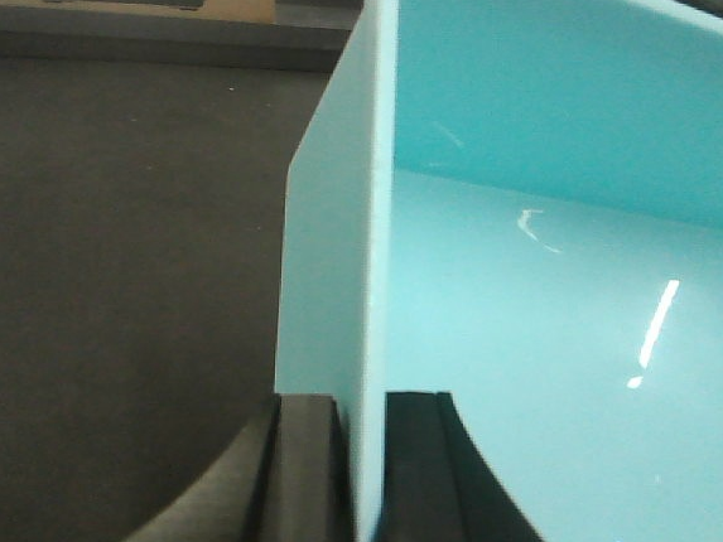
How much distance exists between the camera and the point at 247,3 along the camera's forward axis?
0.903 meters

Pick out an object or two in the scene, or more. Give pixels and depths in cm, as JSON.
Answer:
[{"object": "blue bin", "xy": [563, 232], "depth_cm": 25.7}]

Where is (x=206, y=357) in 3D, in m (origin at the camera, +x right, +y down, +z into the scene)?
(-0.135, 0.075, 0.541)

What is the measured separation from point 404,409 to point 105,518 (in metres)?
0.390

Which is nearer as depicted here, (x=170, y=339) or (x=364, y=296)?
(x=364, y=296)

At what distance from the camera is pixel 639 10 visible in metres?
0.168

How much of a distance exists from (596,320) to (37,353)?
1.476ft

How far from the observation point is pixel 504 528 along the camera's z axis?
78 millimetres

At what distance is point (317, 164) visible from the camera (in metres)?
0.190

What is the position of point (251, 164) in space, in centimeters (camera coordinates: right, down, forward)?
(-14.0, -13.6, 78.5)

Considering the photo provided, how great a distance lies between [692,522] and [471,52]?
0.185 m

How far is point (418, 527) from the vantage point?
0.255 ft

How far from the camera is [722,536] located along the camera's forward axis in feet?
0.770

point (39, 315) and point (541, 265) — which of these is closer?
point (541, 265)

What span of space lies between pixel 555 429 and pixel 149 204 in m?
0.575

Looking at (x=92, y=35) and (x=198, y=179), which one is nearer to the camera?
(x=198, y=179)

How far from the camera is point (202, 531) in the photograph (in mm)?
76

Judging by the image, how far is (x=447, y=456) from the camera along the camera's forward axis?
0.092 metres
